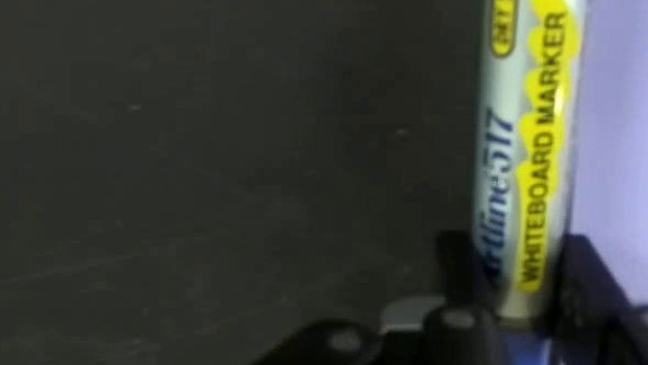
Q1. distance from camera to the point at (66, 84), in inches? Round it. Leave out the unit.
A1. 8

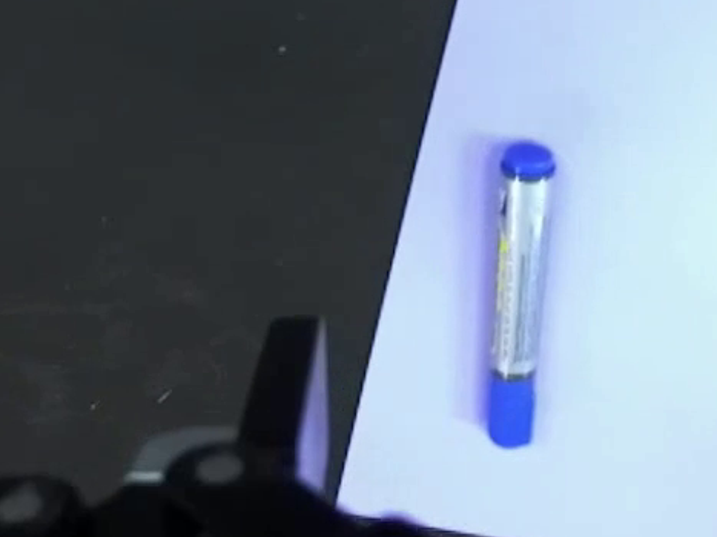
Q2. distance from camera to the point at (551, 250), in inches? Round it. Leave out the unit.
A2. 16

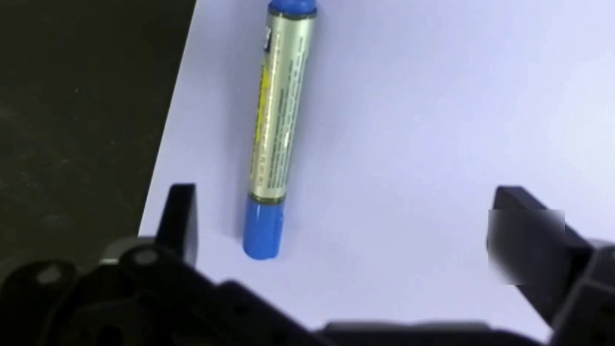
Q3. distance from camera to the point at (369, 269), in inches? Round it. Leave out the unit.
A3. 12

